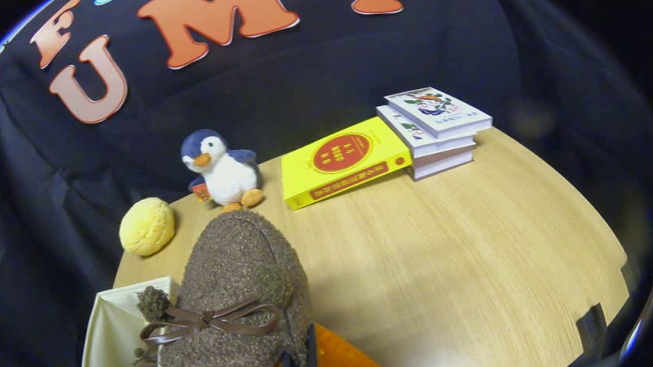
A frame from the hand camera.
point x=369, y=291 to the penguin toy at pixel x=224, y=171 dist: 402 mm
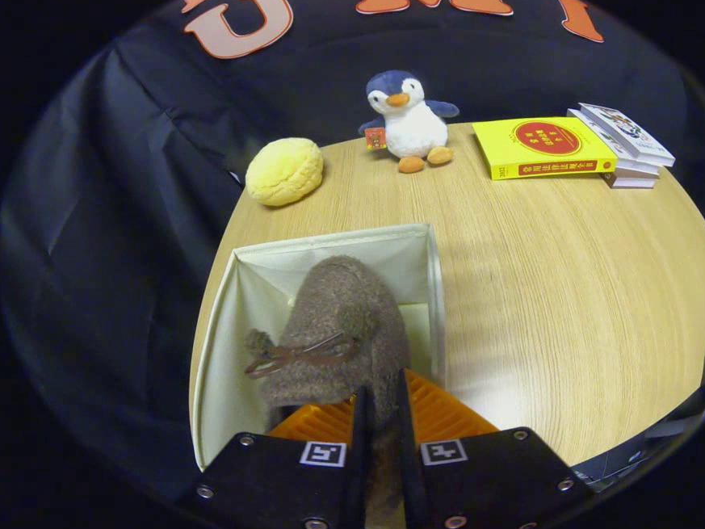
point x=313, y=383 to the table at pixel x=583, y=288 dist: 358 mm
